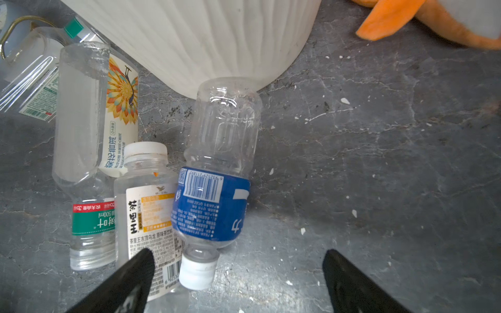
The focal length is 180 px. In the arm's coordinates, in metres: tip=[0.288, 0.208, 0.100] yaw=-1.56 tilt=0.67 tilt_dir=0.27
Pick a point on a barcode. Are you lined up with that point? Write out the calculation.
Barcode: at (202, 184)
Spot straight below the gripper: (255, 224)
Offset right in the image: about -0.032 m
Offset up in the image: about 0.037 m
Image right, in the arm's axes = (cos(yaw), sin(yaw)) = (cos(-1.56), sin(-1.56)) = (0.011, -1.000)
Image up, in the arm's axes = (-sin(yaw), cos(yaw)) = (1.000, 0.011)
Move = offset right * image right + offset up * image up = -0.032 * (0.011, -1.000) + 0.037 * (1.000, 0.011) = (0.037, 0.032) m
Target = tip + move = (0.288, 0.208) + (0.037, 0.032) = (0.325, 0.240) m
Distance to move = sqrt(0.037^2 + 0.032^2) = 0.049 m
Lined up (within 0.02 m)? 0.049 >= 0.02, so no
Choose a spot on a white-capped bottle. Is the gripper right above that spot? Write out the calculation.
White-capped bottle: at (147, 187)
Spot straight below the gripper: (255, 224)
Offset right in the image: about -0.087 m
Offset up in the image: about 0.036 m
Image right, in the arm's axes = (cos(yaw), sin(yaw)) = (cos(-1.56), sin(-1.56)) = (0.011, -1.000)
Image up, in the arm's axes = (-sin(yaw), cos(yaw)) = (1.000, 0.011)
Move = offset right * image right + offset up * image up = -0.087 * (0.011, -1.000) + 0.036 * (1.000, 0.011) = (0.035, 0.087) m
Target = tip + move = (0.288, 0.208) + (0.035, 0.087) = (0.323, 0.295) m
Distance to move = sqrt(0.035^2 + 0.087^2) = 0.094 m
Lined up (within 0.02 m)? 0.094 >= 0.02, so no
